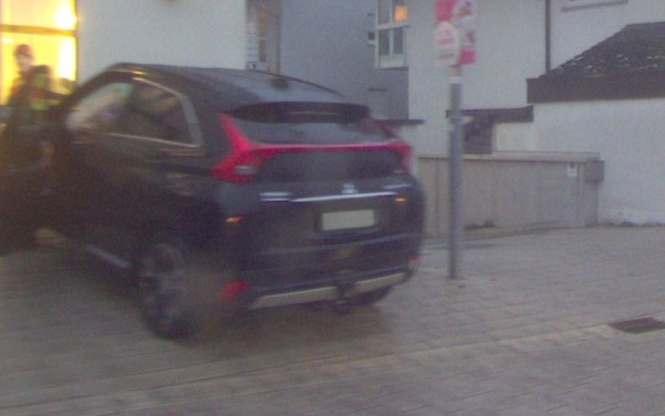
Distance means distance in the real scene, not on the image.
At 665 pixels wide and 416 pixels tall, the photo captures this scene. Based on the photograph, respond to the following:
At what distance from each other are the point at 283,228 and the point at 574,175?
11.4m

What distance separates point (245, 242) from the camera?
5.17m

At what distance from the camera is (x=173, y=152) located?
18.5 feet

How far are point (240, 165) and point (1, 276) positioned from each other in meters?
2.47

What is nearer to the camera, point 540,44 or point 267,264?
point 267,264

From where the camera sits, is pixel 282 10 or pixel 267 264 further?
pixel 282 10

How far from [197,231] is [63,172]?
7.71ft

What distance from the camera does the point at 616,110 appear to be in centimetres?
1522

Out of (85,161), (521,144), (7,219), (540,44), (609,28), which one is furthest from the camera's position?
(540,44)

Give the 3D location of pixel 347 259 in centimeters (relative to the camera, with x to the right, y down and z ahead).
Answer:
(10, 31, 554)

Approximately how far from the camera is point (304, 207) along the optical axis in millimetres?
5357

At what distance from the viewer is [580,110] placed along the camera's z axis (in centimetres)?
1590

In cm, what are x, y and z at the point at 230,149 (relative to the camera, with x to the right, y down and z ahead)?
(-59, -35, 527)

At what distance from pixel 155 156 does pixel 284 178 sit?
102 centimetres

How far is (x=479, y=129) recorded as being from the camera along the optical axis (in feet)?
59.5

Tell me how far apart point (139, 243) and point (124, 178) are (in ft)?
2.03

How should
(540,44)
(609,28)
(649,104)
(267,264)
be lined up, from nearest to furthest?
(267,264) → (649,104) → (609,28) → (540,44)

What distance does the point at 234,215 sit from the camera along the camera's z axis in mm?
5160

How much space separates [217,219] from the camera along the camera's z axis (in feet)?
16.8

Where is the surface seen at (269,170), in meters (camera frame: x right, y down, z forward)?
(-0.37, -0.22, 5.31)

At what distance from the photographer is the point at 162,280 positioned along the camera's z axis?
5.84 meters

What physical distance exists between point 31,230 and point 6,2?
467 centimetres
